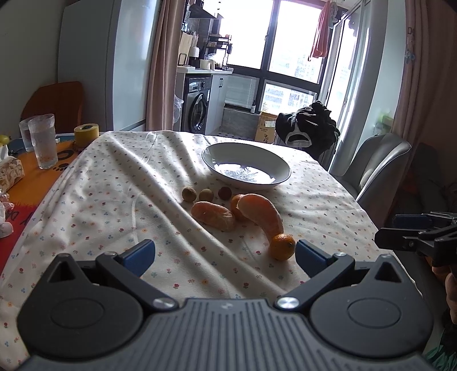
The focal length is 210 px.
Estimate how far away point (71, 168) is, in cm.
39.3
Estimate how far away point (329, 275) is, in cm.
7.4
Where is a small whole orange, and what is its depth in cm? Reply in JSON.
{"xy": [282, 247], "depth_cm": 28.7}
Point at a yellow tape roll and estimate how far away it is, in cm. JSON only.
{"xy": [86, 133], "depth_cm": 50.1}
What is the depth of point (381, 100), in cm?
107.1
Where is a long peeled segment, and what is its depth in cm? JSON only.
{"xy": [261, 215], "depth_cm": 32.7}
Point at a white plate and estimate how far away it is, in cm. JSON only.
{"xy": [281, 165], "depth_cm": 51.0}
